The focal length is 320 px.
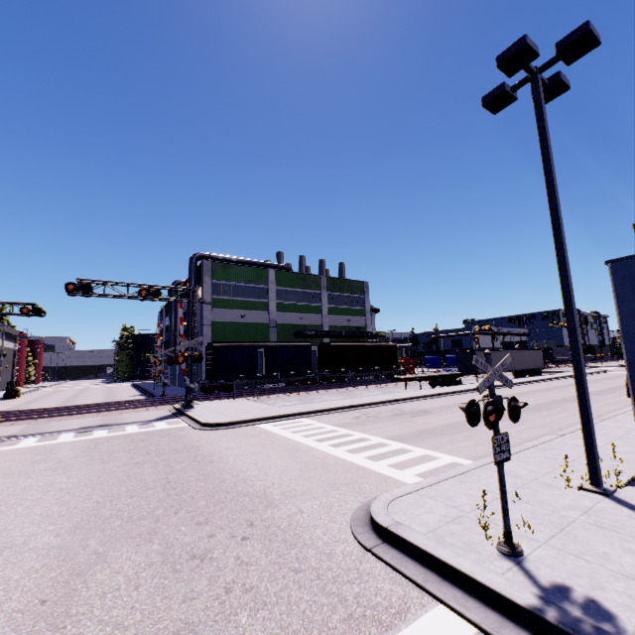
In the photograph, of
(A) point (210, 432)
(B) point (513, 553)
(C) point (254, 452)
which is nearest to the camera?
(B) point (513, 553)

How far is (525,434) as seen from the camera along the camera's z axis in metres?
12.6

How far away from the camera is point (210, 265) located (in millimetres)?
36562

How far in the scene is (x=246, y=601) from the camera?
4.30 metres

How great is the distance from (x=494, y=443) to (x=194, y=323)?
2415 cm

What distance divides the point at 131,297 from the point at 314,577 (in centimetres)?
2281

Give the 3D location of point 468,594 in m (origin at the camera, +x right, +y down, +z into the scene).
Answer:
(1.99, 3.64, 4.17)

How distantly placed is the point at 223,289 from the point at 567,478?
35.3 metres

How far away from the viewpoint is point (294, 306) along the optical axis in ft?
138

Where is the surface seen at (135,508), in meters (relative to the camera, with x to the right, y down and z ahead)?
(-4.19, 4.40, 7.31)

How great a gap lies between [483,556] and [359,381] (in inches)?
1426

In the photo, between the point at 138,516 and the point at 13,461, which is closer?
the point at 138,516

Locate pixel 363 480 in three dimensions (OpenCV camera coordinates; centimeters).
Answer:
(123, 434, 844)

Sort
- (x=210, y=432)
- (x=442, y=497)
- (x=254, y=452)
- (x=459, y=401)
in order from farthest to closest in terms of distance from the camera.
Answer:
(x=459, y=401)
(x=210, y=432)
(x=254, y=452)
(x=442, y=497)

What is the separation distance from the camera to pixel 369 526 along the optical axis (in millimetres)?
5980

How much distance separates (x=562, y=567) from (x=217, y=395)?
2955cm

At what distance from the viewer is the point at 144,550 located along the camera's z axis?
5617 mm

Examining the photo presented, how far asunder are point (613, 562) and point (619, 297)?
5.35 meters

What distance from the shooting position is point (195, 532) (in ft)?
20.2

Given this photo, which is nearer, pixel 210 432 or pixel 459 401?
pixel 210 432

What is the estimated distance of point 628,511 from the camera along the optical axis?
5.77m

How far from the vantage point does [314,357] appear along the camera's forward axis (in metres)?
42.9

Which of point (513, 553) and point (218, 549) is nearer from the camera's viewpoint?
point (513, 553)
